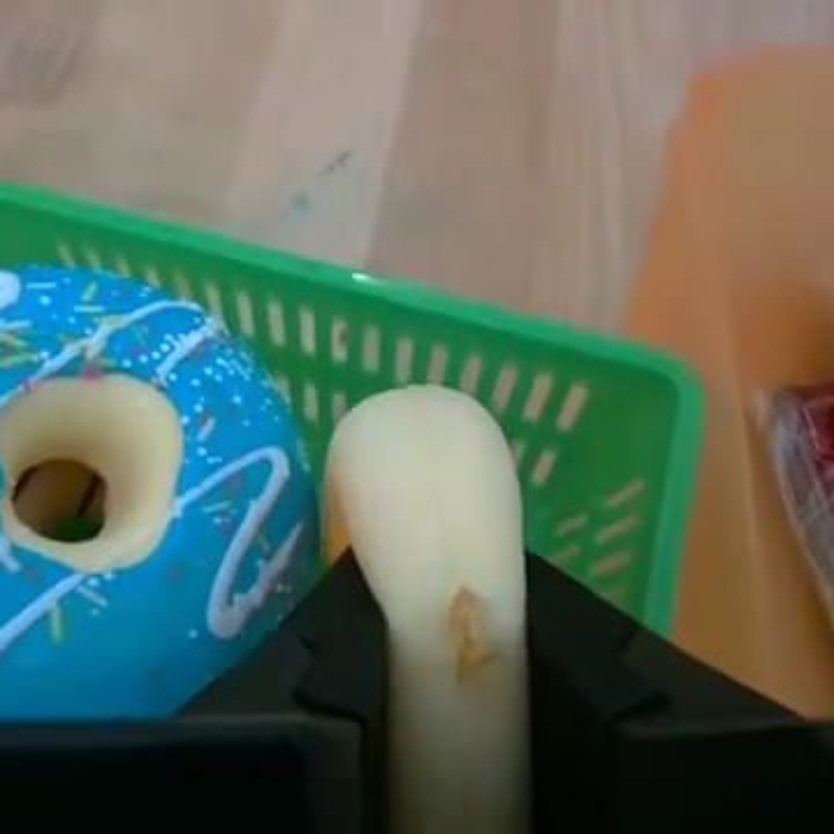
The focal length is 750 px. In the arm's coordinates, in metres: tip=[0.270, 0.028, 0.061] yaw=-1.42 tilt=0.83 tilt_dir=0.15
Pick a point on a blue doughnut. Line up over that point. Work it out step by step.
Blue doughnut: pixel (17, 501)
Where the gripper would land: (427, 555)
Error right in the image ≈ -0.061 m
Error up in the image ≈ 0.007 m
Image right, in the arm's axes = (cos(yaw), sin(yaw)) = (cos(-1.42), sin(-1.42)) = (0.150, -0.989)
Image up, in the arm's axes = (-sin(yaw), cos(yaw)) = (0.989, 0.150)
Move = error right * image right + error up * image up = -0.061 * (0.150, -0.989) + 0.007 * (0.989, 0.150) = (-0.002, 0.061) m
New position = tip + move = (0.270, 0.028) + (-0.002, 0.061) = (0.268, 0.089) m
Length of the move = sqrt((-0.002)^2 + 0.061^2) = 0.061 m
Lined up before moving (within 0.02 m)? 0.061 >= 0.02, so no
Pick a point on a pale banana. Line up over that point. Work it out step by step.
Pale banana: pixel (425, 608)
Where the gripper would land: (427, 555)
Error right in the image ≈ -0.003 m
Error up in the image ≈ -0.015 m
Image right, in the arm's axes = (cos(yaw), sin(yaw)) = (cos(-1.42), sin(-1.42)) = (0.150, -0.989)
Image up, in the arm's axes = (-sin(yaw), cos(yaw)) = (0.989, 0.150)
Move = error right * image right + error up * image up = -0.003 * (0.150, -0.989) + (-0.015) * (0.989, 0.150) = (-0.015, 0.001) m
New position = tip + move = (0.270, 0.028) + (-0.015, 0.001) = (0.255, 0.029) m
Length of the move = sqrt((-0.015)^2 + 0.001^2) = 0.015 m
Lined up before moving (within 0.02 m)? 0.015 < 0.02, so yes
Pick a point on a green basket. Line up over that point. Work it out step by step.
Green basket: pixel (596, 429)
Where the gripper would land: (427, 555)
Error right in the image ≈ 0.037 m
Error up in the image ≈ 0.034 m
Image right, in the arm's axes = (cos(yaw), sin(yaw)) = (cos(-1.42), sin(-1.42)) = (0.150, -0.989)
Image up, in the arm's axes = (-sin(yaw), cos(yaw)) = (0.989, 0.150)
Move = error right * image right + error up * image up = 0.037 * (0.150, -0.989) + 0.034 * (0.989, 0.150) = (0.039, -0.031) m
New position = tip + move = (0.270, 0.028) + (0.039, -0.031) = (0.309, -0.003) m
Length of the move = sqrt(0.039^2 + (-0.031)^2) = 0.050 m
Lined up before moving (within 0.02 m)? 0.050 >= 0.02, so no
